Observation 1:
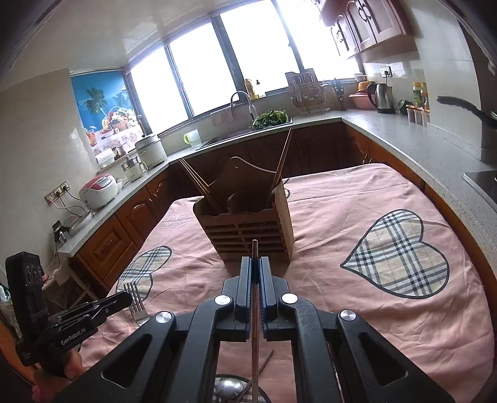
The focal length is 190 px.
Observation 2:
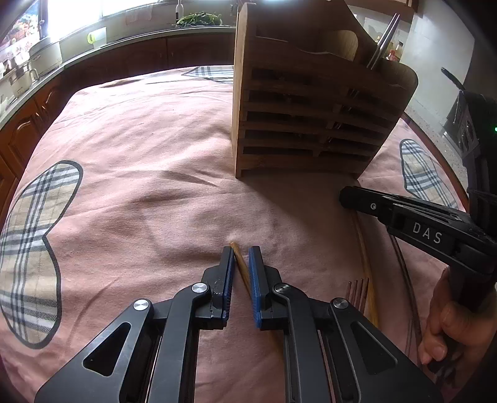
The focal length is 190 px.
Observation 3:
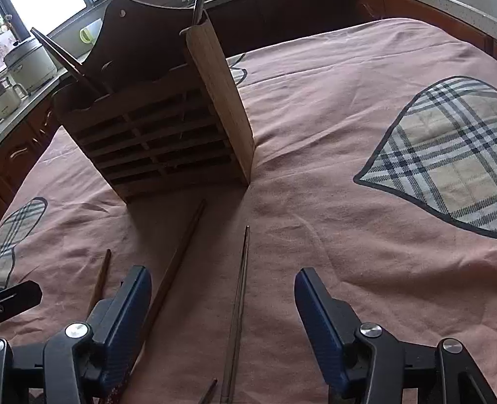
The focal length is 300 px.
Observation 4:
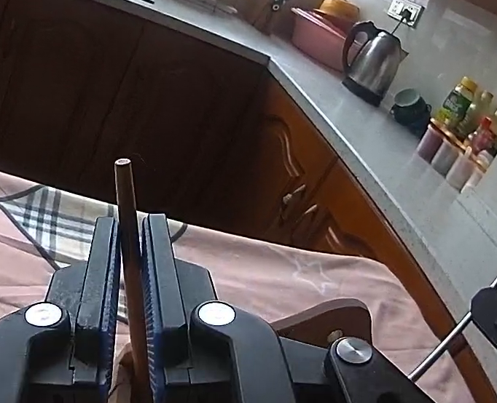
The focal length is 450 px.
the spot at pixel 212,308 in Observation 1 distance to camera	7cm
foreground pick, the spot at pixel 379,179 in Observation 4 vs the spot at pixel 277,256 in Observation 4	the spot at pixel 277,256 in Observation 4
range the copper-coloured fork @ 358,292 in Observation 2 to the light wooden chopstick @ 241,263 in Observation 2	9cm
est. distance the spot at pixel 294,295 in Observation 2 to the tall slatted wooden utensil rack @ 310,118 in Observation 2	12cm
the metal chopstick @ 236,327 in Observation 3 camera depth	17cm
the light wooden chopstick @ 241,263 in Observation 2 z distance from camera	12cm
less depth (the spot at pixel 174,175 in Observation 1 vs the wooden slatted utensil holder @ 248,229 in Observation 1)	the wooden slatted utensil holder @ 248,229 in Observation 1
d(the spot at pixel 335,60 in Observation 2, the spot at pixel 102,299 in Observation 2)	21cm
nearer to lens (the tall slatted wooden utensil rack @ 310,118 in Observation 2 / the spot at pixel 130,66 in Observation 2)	the tall slatted wooden utensil rack @ 310,118 in Observation 2
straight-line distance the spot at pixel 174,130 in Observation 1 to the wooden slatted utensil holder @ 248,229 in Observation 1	205cm
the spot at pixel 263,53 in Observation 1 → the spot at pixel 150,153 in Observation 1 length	151cm
